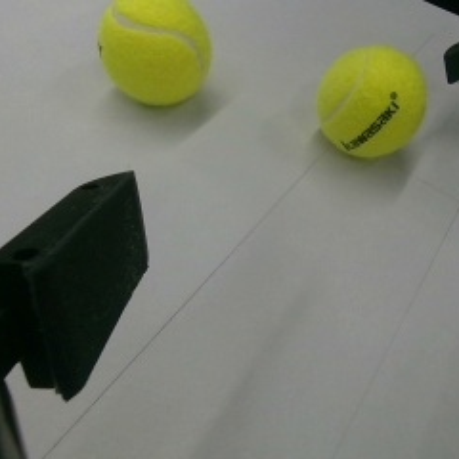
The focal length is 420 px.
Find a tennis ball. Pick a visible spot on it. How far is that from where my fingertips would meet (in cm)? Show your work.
Where the fingertips would meet: at (312, 211), depth ≈ 10.8 cm
Tennis ball: at (371, 92), depth ≈ 22.7 cm
Ahead = object depth − fingertip depth = 22.7 − 10.8 = 11.9 cm
Right of the fingertips ≈ 3.8 cm
Down from the fingertips ≈ -7.1 cm
Straight-line distance = √(ahead² + right² + down²) = √(11.9² + 3.8² + (-7.1)²) = 14.4 cm
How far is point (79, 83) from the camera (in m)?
0.273
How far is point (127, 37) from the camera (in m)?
0.226
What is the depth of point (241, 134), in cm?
27.0
